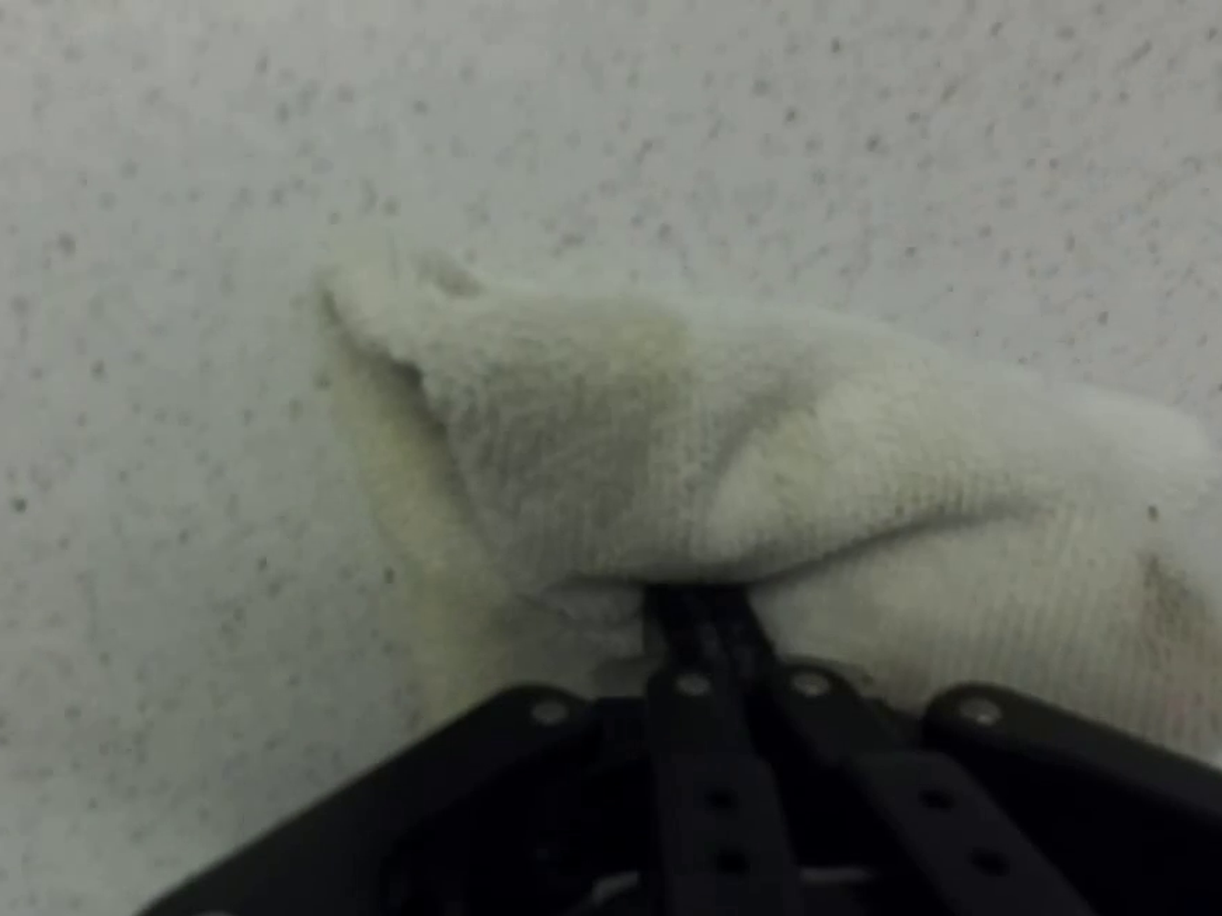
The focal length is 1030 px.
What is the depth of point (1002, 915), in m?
0.08
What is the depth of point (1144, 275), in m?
0.17
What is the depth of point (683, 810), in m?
0.10
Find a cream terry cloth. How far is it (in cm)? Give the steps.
Position in the image: (619, 443)
Opposite edges: (363, 481), (1203, 517)
Apparent size = sqrt((1203 - 363)^2 + (517 - 481)^2) = 841 px
Actual size ≈ 12.6 cm
Distance from the camera = focal length * actual size / apparent size = 1030 * 12.6 / 841 = 15.4 cm
